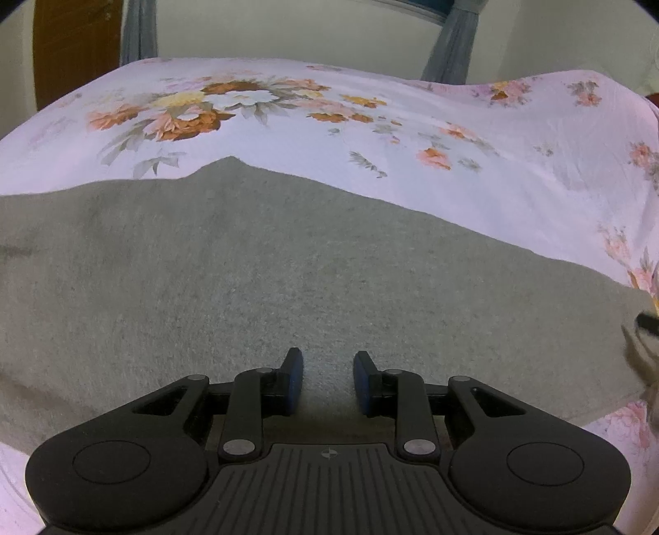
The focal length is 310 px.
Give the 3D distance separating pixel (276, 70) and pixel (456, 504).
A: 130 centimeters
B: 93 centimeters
B

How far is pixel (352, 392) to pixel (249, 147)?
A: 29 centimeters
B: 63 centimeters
A

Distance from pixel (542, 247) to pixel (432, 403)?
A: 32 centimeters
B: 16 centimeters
A

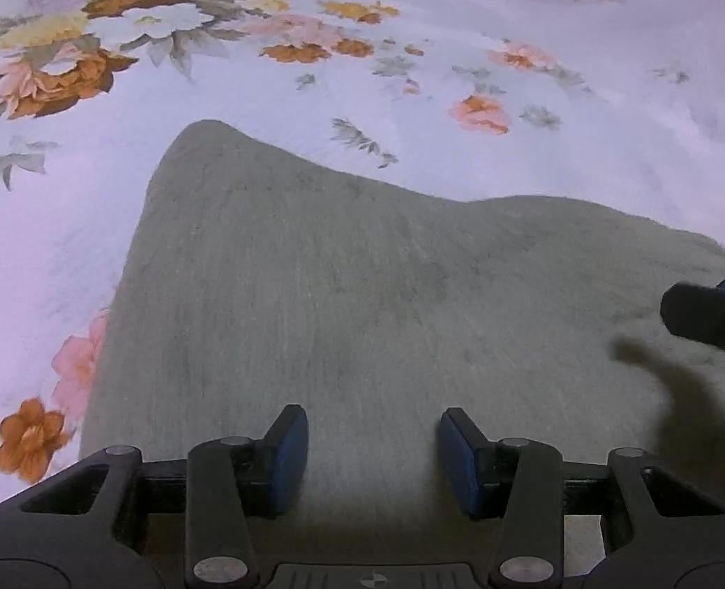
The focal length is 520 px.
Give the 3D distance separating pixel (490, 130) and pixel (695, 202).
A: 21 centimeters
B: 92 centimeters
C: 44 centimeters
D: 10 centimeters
A

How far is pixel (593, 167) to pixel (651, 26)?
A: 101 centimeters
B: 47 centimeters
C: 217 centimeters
B

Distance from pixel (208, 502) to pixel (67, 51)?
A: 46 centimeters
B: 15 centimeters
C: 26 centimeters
A

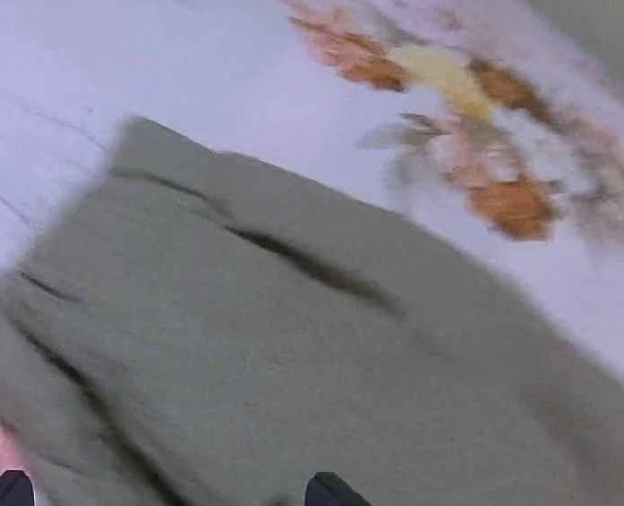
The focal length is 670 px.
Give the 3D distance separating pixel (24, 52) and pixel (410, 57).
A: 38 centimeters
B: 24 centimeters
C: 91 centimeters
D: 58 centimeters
A

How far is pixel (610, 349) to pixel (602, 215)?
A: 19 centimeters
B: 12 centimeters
A

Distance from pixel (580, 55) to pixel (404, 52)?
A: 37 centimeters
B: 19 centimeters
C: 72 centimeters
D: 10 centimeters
C

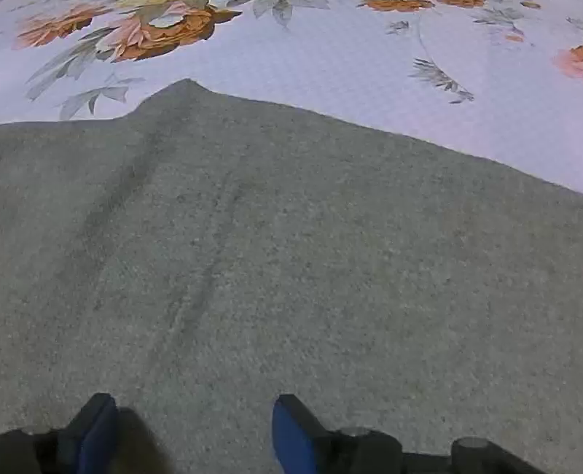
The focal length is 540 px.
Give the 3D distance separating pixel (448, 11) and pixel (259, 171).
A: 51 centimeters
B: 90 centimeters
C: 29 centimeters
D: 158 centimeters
C

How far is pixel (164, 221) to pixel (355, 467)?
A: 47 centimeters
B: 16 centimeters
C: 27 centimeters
B

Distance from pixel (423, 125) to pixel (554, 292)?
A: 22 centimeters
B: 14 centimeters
B

